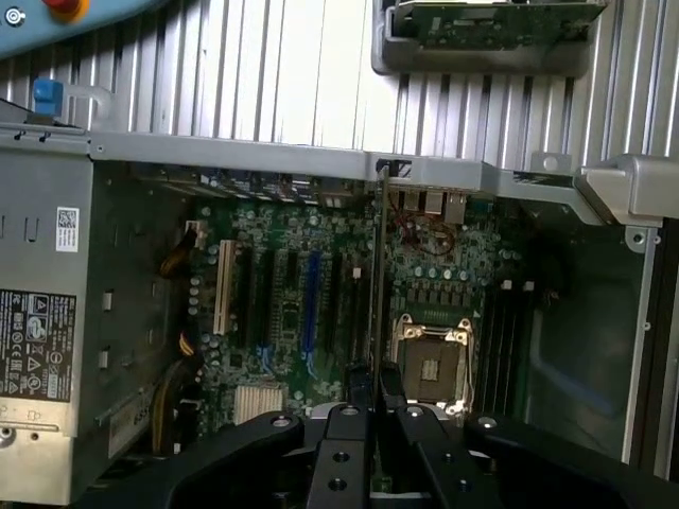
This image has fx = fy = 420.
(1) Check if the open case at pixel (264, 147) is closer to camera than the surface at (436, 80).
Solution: Yes.
